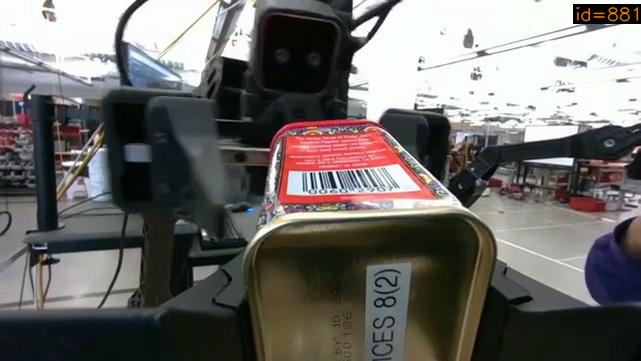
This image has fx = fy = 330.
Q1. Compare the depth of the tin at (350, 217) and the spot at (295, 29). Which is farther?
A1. spot at (295, 29)

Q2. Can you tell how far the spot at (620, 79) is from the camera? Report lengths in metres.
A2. 4.34

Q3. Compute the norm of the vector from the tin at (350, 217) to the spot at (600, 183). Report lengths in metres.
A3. 7.07

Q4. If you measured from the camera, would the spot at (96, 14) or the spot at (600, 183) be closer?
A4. spot at (96, 14)

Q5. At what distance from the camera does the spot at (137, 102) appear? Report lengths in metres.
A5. 0.15

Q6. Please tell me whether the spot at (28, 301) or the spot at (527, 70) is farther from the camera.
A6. spot at (527, 70)

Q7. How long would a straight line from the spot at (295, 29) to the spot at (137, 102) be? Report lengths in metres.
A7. 0.09

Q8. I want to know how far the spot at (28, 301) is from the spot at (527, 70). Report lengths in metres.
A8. 6.21

